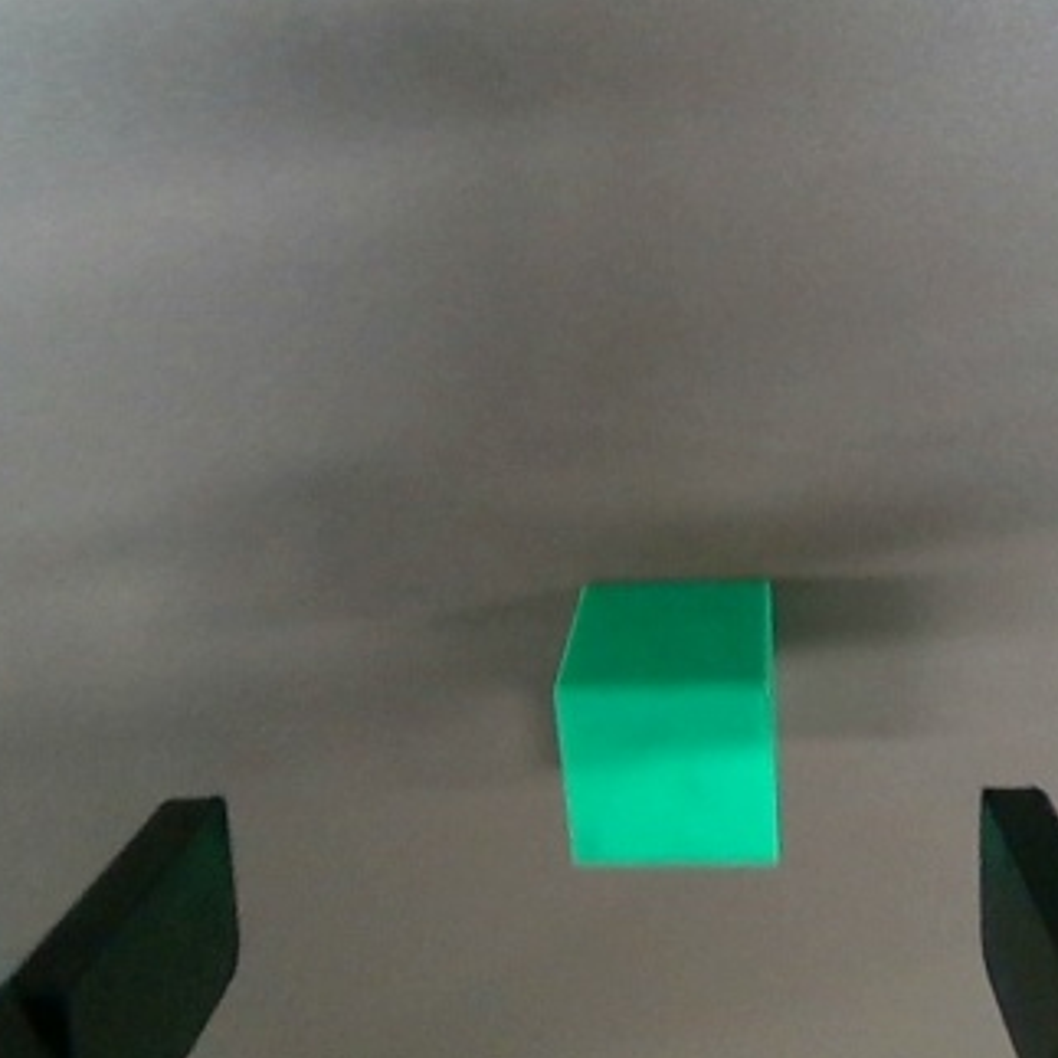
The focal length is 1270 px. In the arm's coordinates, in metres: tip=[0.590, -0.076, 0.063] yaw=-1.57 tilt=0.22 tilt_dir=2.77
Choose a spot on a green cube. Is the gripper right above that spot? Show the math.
Green cube: at (669, 728)
Spot straight below the gripper: (663, 540)
Gap right in the image ≈ 0.004 m
Gap up in the image ≈ -0.017 m
Image right, in the arm's axes = (cos(yaw), sin(yaw)) = (cos(-1.57), sin(-1.57)) = (0.001, -1.000)
Image up, in the arm's axes = (-sin(yaw), cos(yaw)) = (1.000, 0.001)
Move = gap right × image right + gap up × image up = 0.004 × (0.001, -1.000) + (-0.017) × (1.000, 0.001) = (-0.017, -0.004) m
Goal = tip + move = (0.590, -0.076) + (-0.017, -0.004) = (0.573, -0.080) m
Length of the move = √((-0.017)² + (-0.004)²) = 0.017 m
Lined up (within 0.02 m)? 0.017 < 0.02, so yes
